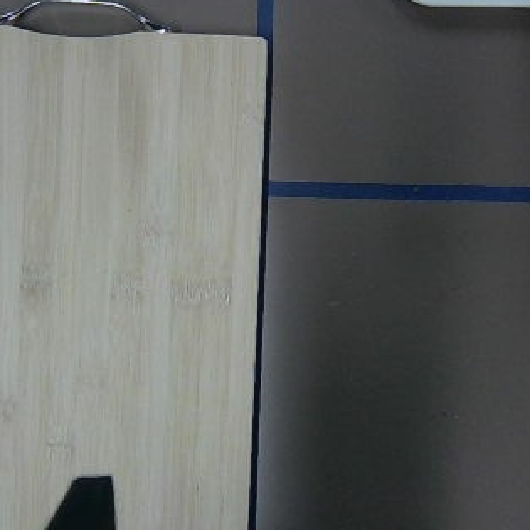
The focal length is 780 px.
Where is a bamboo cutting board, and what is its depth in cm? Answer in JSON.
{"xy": [71, 182], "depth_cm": 49.5}
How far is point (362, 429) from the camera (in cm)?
51.6
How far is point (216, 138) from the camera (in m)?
0.49
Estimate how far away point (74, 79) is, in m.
0.49
